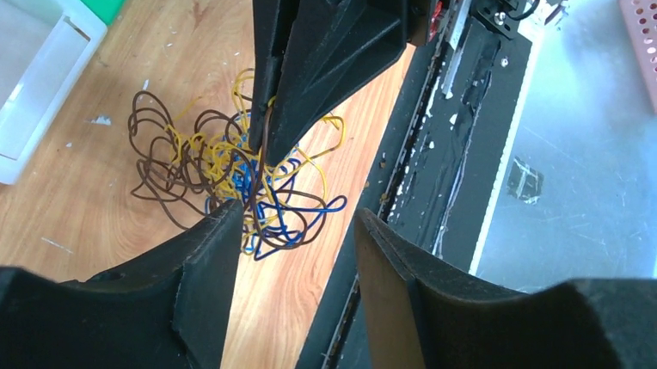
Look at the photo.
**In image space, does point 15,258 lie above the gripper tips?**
no

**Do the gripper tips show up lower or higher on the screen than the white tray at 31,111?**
lower

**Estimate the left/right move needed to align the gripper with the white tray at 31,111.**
left 6.5 in

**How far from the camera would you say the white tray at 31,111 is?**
8.9 in

